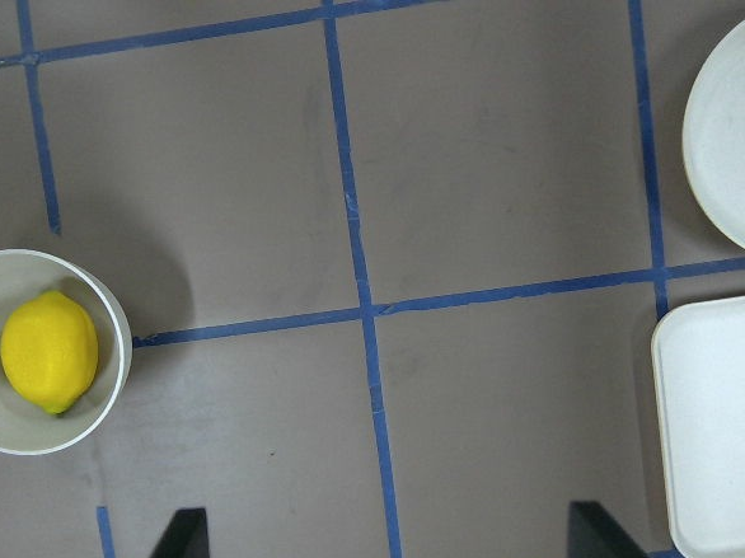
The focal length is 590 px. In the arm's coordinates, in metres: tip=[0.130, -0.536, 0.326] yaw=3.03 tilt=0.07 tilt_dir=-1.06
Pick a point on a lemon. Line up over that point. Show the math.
Lemon: pixel (48, 346)
Where the gripper would land: (374, 361)
Gap right in the picture ≈ -0.241 m
Gap up in the picture ≈ 0.022 m
Picture right, in the arm's axes = (cos(yaw), sin(yaw)) = (cos(3.03), sin(3.03)) = (-0.994, 0.111)
Picture up, in the arm's axes = (-sin(yaw), cos(yaw)) = (-0.111, -0.994)
Move = gap right × picture right + gap up × picture up = -0.241 × (-0.994, 0.111) + 0.022 × (-0.111, -0.994) = (0.237, -0.049) m
New position = tip + move = (0.130, -0.536) + (0.237, -0.049) = (0.367, -0.585) m
Length of the move = √(0.237² + (-0.049)²) = 0.242 m
Lined up to begin with (within 0.02 m)? 0.242 ≥ 0.02, so no
